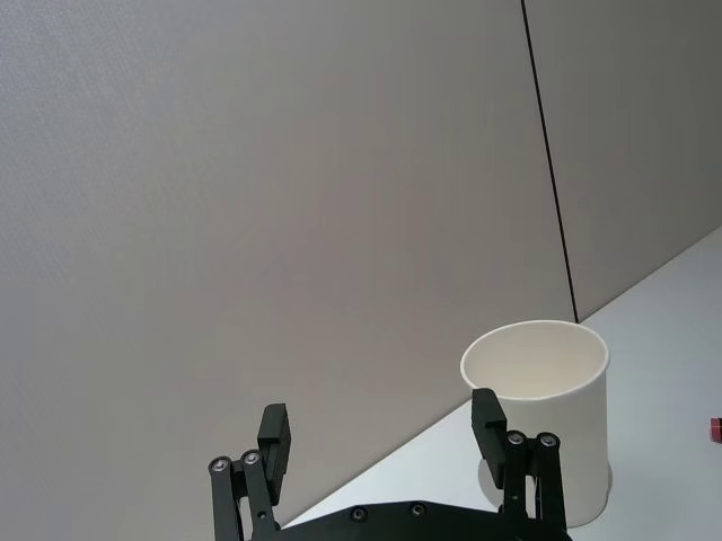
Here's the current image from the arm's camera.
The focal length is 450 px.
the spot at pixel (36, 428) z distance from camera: 26.9cm
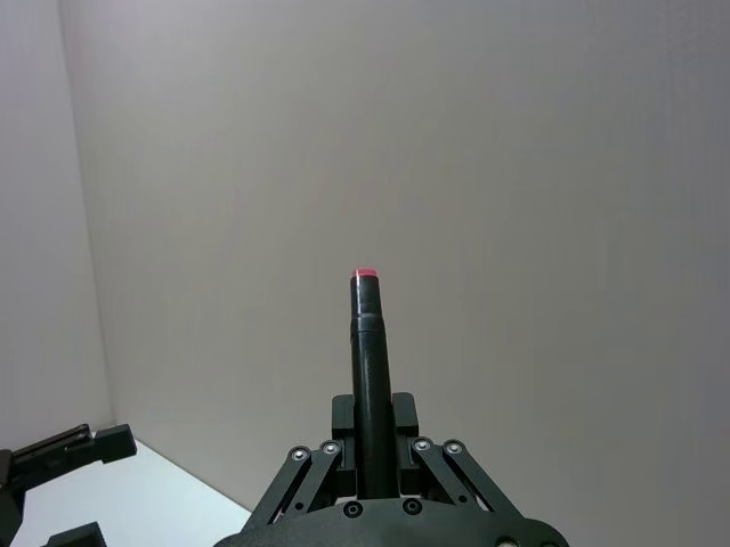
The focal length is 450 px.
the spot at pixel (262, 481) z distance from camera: 47.1cm
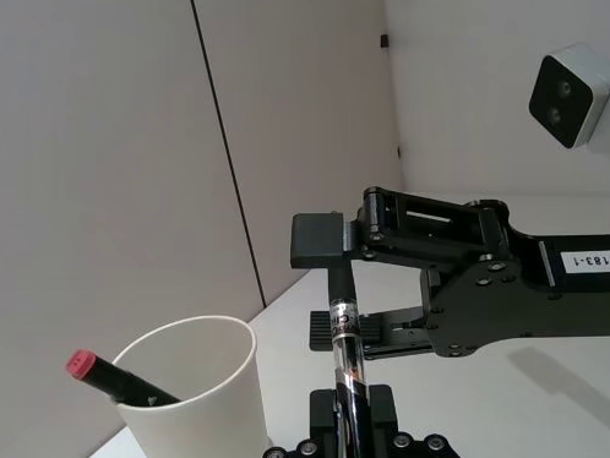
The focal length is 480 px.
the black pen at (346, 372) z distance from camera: 16.2cm
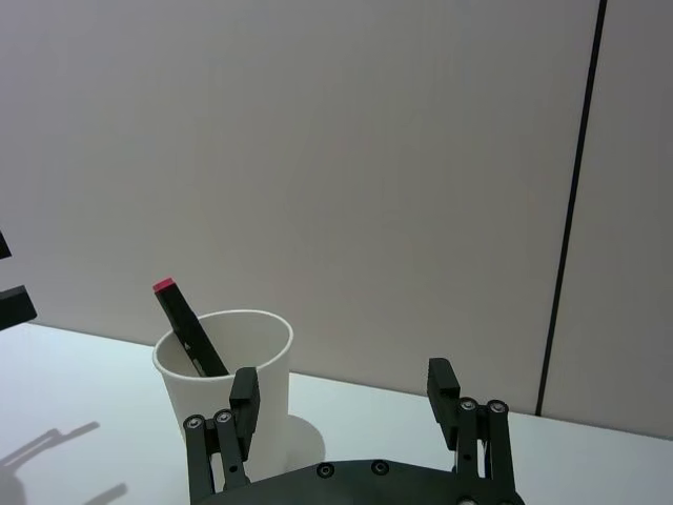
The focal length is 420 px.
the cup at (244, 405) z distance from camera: 14.7cm
